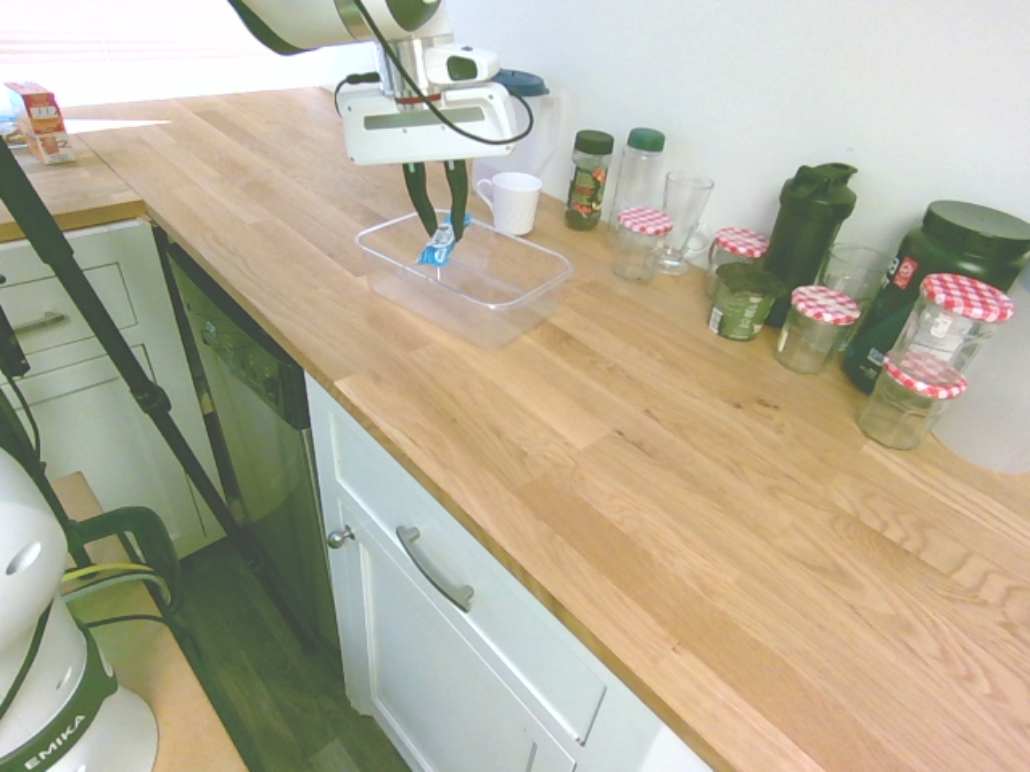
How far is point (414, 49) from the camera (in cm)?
63.7
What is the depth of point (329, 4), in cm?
54.6
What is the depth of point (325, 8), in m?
0.550
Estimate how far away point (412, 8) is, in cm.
55.4
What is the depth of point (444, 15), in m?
0.648
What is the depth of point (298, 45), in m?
0.595
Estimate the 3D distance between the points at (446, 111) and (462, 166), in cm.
6.1
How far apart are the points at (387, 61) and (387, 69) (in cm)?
0.8
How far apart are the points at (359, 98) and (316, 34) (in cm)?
12.3
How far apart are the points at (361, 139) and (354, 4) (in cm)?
18.9
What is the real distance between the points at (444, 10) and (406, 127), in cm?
12.4
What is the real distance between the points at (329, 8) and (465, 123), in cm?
18.1
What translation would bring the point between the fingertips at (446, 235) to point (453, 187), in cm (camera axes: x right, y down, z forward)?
1.3, -4.6, -4.6
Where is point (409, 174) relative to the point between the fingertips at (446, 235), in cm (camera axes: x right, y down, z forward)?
-3.9, -6.2, -4.4
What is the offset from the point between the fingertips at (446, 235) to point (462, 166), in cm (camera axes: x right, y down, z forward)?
2.5, -6.5, -6.1
